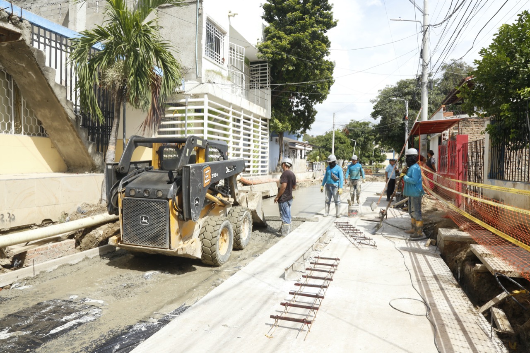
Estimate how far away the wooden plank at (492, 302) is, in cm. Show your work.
Edge pixels: (477, 312), (506, 293)
True span ≈ 41.1 cm
Span in pixels = √((506 − 477)² + (312 − 293)²) = 35 px
Focal length ≈ 350 px
Depth = focal length × true span / span in pixels = 350 × 41.1 / 35 = 411.0 cm
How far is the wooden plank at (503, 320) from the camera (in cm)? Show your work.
Edge pixels: (492, 307), (505, 333)
True span ≈ 31.2 cm
Span in pixels = √((505 − 492)² + (333 − 307)²) = 29 px
Depth = focal length × true span / span in pixels = 350 × 31.2 / 29 = 376.6 cm
